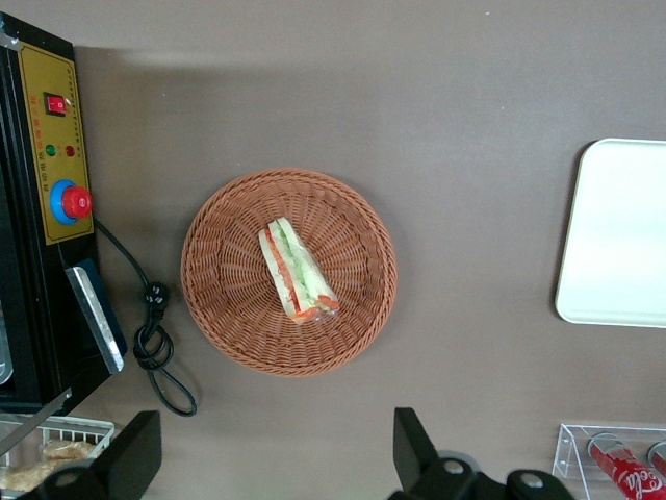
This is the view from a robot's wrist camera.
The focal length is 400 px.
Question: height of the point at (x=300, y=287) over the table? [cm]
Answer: 11

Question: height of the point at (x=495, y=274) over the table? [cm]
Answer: 0

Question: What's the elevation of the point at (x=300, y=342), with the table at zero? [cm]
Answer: 2

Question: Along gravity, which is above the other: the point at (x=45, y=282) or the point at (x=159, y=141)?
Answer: point at (x=45, y=282)

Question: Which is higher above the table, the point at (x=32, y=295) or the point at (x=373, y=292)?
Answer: point at (x=32, y=295)

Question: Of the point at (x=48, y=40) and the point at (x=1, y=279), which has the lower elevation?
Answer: point at (x=48, y=40)

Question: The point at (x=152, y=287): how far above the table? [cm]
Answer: 3

